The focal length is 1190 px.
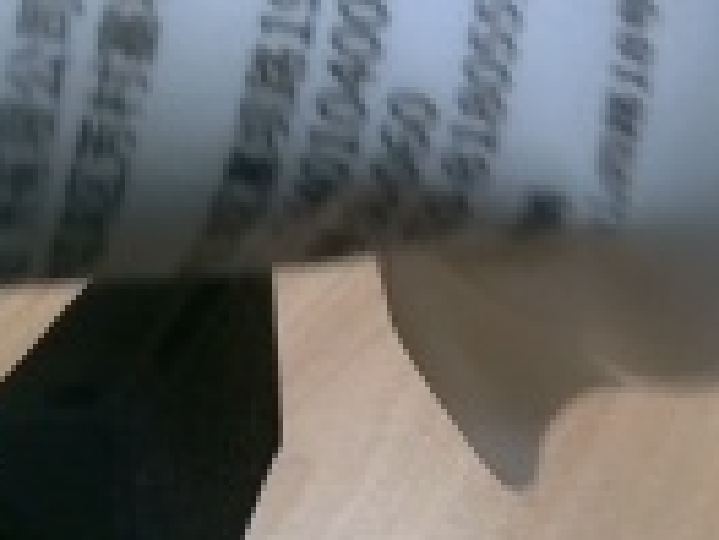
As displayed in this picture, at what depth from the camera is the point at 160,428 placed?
7.5 centimetres

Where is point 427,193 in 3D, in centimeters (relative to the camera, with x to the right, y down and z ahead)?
(0.3, -0.4, 5.6)

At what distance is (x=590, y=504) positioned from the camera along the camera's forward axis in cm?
19.4

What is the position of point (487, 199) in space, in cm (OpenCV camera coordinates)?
(0.6, -0.3, 5.7)

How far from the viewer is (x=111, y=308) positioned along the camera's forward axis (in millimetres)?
84

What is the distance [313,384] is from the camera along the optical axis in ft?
0.73

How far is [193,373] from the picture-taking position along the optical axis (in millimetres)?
80

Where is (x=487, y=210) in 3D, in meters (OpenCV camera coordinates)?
(0.006, -0.003, 0.058)

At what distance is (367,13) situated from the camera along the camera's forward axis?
0.172 ft

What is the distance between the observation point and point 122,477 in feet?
0.23

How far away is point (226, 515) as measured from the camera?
0.09 m

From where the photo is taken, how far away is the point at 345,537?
0.19m
